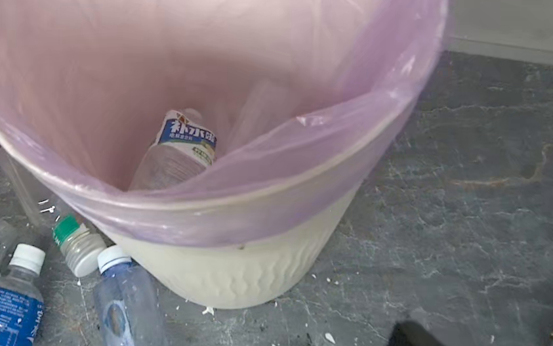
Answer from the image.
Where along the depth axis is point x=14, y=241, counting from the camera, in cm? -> That's 44.5 centimeters.
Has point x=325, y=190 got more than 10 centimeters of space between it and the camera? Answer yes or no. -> yes
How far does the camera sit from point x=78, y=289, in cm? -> Maybe 45.2 centimeters.
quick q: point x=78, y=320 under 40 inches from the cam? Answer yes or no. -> yes
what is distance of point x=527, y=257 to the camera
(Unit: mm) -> It's about 487 millimeters away.
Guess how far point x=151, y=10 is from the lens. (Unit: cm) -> The depth is 38.0 centimeters.
